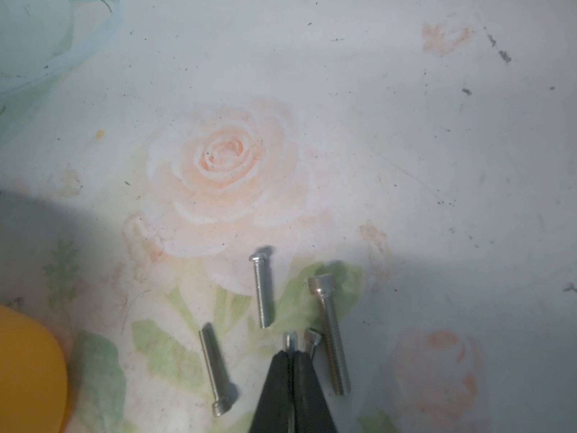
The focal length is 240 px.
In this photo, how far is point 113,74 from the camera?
17.5 cm

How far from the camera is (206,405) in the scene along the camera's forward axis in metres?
0.111

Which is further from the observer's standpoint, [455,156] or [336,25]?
[336,25]

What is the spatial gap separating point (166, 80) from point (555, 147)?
235 millimetres

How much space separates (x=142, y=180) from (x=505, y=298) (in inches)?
7.96

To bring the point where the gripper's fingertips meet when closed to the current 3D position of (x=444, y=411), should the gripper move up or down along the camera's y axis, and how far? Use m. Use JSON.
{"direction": "down", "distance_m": 0.025}

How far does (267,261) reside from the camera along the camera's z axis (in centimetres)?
12.8

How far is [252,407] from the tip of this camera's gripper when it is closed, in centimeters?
3.6

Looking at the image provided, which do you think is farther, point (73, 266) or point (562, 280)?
point (73, 266)

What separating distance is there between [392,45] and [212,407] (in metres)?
0.217

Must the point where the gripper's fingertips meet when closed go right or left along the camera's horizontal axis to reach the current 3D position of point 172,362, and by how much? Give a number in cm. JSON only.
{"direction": "left", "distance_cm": 5.7}

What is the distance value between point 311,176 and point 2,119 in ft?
0.735

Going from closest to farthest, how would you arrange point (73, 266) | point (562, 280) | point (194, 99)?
point (562, 280)
point (73, 266)
point (194, 99)

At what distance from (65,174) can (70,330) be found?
91 mm

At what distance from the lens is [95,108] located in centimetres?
16.8

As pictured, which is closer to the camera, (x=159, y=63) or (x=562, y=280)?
(x=562, y=280)

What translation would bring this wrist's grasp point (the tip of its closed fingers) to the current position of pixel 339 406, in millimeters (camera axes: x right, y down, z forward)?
(23, 25, 13)

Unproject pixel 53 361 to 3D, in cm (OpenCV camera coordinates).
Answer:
(-11.2, 6.4, 11.1)

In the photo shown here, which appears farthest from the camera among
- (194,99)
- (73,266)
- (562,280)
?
(194,99)

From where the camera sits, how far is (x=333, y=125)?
14.7 cm

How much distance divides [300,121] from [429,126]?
0.074 metres

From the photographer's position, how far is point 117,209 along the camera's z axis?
14.4cm

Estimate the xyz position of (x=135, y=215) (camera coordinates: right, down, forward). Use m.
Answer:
(-0.090, 0.000, 0.142)

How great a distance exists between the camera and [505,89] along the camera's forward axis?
0.144m

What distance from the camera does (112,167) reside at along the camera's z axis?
6.02 inches

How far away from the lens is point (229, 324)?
0.120 meters

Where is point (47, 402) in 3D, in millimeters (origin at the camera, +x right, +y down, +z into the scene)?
(-106, 76, 102)
